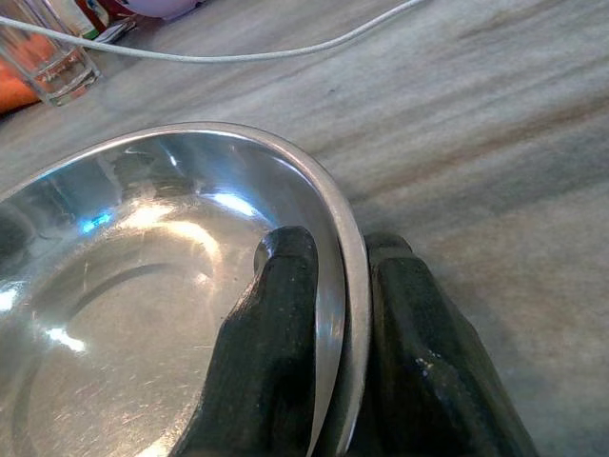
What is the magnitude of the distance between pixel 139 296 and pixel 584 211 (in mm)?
140

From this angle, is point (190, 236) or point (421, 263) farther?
point (190, 236)

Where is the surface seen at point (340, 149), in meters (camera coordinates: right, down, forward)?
(0.012, -0.025, 0.135)

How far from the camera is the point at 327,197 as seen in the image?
0.113 m

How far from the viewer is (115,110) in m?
0.295

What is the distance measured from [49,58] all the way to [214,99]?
24.3 centimetres

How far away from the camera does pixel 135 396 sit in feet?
0.370

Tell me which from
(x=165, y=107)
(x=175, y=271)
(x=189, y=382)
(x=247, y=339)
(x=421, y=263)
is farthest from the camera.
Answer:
(x=165, y=107)

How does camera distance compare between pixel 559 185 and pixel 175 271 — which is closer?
pixel 559 185

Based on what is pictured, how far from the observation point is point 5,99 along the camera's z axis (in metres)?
0.410

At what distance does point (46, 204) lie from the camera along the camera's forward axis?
0.562 feet

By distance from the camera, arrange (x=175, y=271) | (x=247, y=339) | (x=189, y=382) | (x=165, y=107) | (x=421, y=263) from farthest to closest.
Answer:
(x=165, y=107), (x=175, y=271), (x=189, y=382), (x=421, y=263), (x=247, y=339)

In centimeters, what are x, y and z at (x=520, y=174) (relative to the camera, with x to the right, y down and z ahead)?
(5.7, -1.3, 10.4)

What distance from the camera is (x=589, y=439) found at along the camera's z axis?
0.064 meters

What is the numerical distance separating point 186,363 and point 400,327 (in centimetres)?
7.5

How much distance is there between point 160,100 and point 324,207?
0.205 meters

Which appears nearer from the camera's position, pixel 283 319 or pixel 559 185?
pixel 283 319

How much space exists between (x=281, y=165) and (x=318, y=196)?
23 millimetres

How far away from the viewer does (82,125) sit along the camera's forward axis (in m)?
0.307

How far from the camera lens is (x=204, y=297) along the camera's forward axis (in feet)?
0.425

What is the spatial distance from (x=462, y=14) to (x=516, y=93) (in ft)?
0.226

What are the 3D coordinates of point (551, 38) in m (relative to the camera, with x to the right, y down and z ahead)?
(0.085, -0.064, 0.135)

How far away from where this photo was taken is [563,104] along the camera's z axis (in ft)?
0.369
